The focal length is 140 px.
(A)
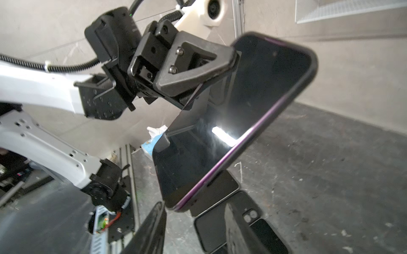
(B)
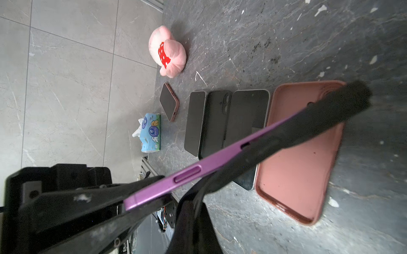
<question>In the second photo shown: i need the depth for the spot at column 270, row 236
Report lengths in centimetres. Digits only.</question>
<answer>20</answer>
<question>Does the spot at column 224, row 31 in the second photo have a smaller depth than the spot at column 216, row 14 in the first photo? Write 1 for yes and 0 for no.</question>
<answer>0</answer>
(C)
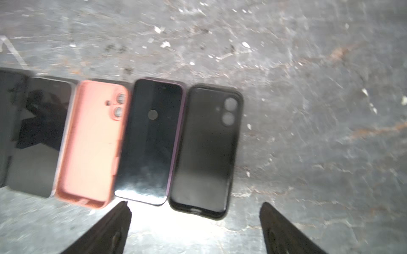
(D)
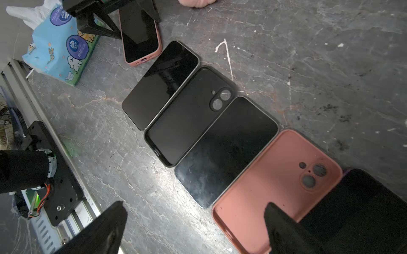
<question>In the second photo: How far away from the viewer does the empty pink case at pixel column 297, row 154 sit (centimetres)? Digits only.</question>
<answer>17</answer>
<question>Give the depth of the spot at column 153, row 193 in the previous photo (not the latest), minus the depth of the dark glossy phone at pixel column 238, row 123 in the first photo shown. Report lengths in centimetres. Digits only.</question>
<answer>9</answer>
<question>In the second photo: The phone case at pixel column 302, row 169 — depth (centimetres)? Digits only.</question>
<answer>17</answer>
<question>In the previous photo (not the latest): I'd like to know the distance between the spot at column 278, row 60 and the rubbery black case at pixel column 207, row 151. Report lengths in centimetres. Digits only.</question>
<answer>15</answer>
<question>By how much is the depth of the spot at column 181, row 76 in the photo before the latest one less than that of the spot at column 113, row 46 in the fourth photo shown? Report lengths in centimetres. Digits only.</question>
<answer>9</answer>
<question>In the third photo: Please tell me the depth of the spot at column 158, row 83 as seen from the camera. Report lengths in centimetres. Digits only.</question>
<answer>20</answer>
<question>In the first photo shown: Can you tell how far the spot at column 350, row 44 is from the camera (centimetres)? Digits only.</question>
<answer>41</answer>
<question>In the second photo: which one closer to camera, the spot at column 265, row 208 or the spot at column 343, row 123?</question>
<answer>spot at column 343, row 123</answer>
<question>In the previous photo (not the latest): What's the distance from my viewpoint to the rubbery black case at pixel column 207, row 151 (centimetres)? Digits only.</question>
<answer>18</answer>
